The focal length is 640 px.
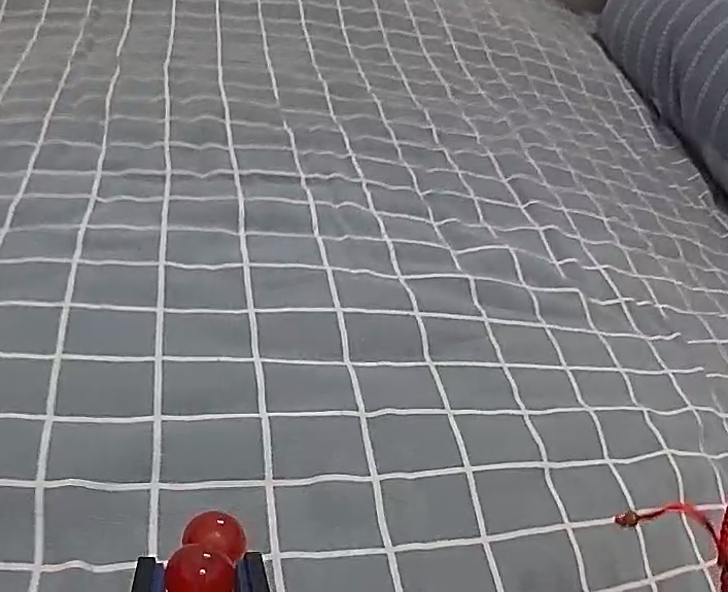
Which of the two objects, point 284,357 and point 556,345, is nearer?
point 284,357

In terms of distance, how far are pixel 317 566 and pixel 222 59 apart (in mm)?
510

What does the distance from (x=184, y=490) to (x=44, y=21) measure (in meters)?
0.582

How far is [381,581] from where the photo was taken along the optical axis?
24.0 centimetres

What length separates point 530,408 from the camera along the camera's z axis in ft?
1.143

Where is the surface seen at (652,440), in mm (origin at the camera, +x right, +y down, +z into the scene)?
(183, 77, 359)

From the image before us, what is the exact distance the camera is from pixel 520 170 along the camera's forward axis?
0.586 m

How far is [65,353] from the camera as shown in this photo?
0.282 meters

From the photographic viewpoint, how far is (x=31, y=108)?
1.506 feet

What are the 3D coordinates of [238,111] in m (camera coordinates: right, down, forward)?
(-0.098, -0.159, 0.518)

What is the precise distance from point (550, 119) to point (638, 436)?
455 mm

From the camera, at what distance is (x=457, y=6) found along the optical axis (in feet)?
2.766

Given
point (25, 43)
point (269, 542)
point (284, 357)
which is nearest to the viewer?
point (269, 542)

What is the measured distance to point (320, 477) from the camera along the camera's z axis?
10.67 inches

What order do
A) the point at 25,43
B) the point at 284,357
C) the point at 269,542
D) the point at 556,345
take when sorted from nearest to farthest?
the point at 269,542
the point at 284,357
the point at 556,345
the point at 25,43

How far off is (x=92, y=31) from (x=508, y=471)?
1.901 feet

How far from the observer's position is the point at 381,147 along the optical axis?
53.6 cm

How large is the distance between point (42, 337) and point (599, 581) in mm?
301

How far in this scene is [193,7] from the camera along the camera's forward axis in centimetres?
66.8

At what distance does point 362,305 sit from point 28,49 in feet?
1.459

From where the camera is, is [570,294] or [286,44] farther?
[286,44]

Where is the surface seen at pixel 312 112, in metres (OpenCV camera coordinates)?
(-0.039, -0.164, 0.551)

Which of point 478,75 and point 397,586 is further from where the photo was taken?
point 478,75
